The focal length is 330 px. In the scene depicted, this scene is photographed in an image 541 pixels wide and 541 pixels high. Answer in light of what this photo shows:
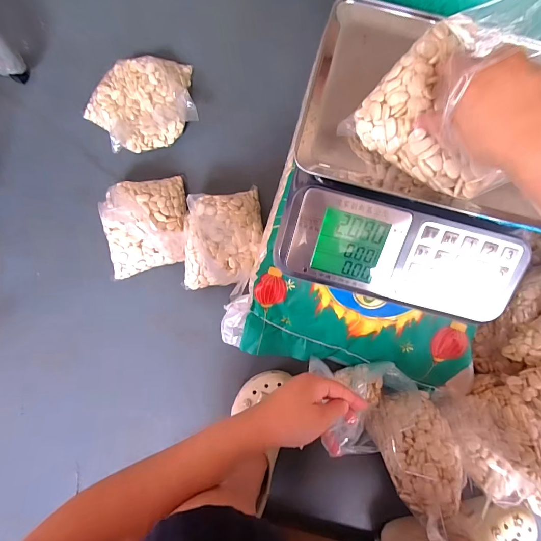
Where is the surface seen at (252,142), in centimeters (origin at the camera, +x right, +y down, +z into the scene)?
(-3.7, -26.4, 67.6)

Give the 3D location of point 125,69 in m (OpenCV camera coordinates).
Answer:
(-0.268, -0.372, 0.604)

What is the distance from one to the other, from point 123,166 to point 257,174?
266 mm

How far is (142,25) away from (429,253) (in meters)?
0.763

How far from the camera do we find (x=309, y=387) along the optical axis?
36.7 centimetres

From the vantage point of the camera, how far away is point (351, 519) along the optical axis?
24.22 inches

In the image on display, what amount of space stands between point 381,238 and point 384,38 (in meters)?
0.246

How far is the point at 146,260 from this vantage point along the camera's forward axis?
0.590 meters

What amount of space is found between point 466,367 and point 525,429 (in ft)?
0.343

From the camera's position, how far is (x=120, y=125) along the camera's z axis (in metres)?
0.608

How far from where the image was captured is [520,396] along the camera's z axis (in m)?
0.471

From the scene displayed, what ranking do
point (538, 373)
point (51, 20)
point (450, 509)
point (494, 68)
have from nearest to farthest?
point (494, 68) → point (538, 373) → point (450, 509) → point (51, 20)

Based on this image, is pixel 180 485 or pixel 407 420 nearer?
pixel 180 485

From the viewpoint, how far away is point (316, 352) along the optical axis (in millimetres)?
575

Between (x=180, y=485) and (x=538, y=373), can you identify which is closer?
(x=180, y=485)

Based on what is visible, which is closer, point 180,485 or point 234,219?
point 180,485

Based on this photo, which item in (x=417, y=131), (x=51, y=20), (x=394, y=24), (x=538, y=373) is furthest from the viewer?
(x=51, y=20)

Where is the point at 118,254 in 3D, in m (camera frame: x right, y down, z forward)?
(-0.277, -0.029, 0.598)

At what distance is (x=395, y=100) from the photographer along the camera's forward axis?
0.345 metres

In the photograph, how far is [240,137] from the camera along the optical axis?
669mm

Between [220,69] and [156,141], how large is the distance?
0.214m

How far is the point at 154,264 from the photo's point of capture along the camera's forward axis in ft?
1.984

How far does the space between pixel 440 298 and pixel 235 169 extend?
44.5 centimetres
